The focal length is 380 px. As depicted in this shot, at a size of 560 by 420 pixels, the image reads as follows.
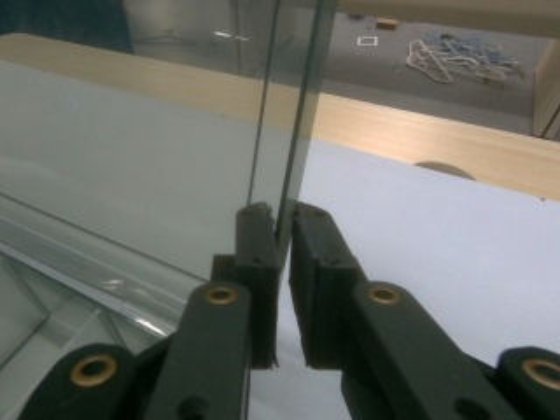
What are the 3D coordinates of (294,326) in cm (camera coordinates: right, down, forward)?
(0.6, 4.7, 15.5)

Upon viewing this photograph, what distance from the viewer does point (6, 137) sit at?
0.15 metres

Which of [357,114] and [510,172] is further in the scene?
[357,114]

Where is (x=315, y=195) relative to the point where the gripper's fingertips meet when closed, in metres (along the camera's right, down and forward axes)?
(0.021, -0.015, 0.103)

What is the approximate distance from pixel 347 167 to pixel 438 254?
0.07m

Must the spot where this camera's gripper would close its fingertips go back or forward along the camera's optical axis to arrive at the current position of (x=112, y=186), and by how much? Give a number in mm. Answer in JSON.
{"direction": "forward", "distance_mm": 25}

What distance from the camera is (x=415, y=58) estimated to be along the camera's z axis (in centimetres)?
184.4

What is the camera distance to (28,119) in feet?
0.46

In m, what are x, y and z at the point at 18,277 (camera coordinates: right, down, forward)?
(-0.096, 0.025, 0.131)

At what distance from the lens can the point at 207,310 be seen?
0.06m

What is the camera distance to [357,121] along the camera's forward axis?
30.8 cm

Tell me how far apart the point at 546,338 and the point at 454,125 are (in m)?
0.19

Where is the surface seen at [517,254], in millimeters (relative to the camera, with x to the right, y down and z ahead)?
(110, 21, 187)

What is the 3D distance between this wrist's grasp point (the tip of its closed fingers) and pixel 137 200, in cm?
5.7

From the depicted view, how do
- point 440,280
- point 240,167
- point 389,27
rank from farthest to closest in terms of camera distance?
point 389,27 > point 440,280 > point 240,167

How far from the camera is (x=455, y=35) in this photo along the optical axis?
6.522ft

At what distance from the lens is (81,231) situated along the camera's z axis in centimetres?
15.3

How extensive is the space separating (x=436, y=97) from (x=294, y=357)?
1674 millimetres

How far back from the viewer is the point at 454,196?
0.703ft

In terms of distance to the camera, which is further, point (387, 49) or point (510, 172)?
point (387, 49)

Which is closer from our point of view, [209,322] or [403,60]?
[209,322]

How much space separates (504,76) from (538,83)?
0.14 metres

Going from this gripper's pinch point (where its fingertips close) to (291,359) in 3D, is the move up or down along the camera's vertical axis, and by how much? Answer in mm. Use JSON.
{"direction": "down", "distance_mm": 51}

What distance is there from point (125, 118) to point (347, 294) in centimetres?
9.2

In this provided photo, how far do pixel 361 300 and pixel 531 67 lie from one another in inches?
82.82

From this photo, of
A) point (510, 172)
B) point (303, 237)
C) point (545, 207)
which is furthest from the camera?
point (510, 172)

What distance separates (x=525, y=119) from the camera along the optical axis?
4.885 ft
